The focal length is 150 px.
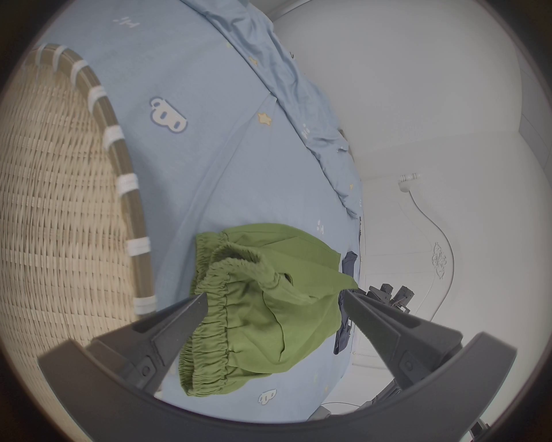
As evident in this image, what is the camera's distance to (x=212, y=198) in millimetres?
163

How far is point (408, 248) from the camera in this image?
77.8cm

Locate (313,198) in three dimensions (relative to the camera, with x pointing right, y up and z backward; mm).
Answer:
(101, 61, -397)

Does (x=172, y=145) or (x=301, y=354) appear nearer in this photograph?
(x=172, y=145)

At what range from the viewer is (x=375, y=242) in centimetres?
95.3

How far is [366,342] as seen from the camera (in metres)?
0.680

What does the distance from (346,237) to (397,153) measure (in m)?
1.264

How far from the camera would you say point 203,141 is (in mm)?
157

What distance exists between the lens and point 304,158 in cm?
39.4

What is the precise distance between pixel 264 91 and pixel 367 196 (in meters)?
1.174

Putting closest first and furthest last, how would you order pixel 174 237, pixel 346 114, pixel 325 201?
1. pixel 174 237
2. pixel 325 201
3. pixel 346 114

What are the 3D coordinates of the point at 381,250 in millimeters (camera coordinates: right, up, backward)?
(735, -200, -898)

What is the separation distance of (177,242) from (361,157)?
71.51 inches

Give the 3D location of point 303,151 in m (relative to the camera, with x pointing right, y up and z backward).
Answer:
(0.078, 0.198, -0.394)

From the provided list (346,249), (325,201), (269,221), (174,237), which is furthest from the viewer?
(346,249)

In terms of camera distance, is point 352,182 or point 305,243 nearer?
point 305,243

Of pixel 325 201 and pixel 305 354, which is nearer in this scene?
pixel 305 354

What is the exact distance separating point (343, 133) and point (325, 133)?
1094mm

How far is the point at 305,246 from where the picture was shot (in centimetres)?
30.0

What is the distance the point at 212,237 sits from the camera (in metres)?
0.141

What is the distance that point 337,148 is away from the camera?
52.4cm

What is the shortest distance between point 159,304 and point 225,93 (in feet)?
0.969

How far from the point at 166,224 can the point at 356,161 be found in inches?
70.17
